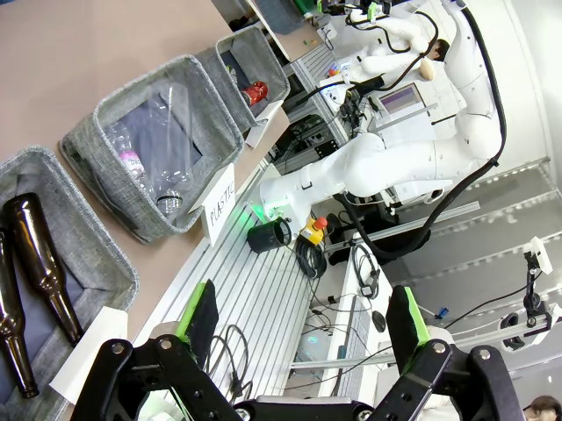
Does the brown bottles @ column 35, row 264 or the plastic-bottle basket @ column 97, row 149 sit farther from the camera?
Looks like the plastic-bottle basket.
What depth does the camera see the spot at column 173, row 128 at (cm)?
58.5 centimetres or so.
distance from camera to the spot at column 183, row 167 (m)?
Depth: 0.586 metres.
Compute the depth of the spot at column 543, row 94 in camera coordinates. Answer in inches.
114.8 inches from the camera.
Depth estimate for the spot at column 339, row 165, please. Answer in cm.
It's 86.2 centimetres away.
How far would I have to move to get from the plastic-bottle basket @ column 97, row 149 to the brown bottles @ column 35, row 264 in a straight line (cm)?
~16.6 centimetres
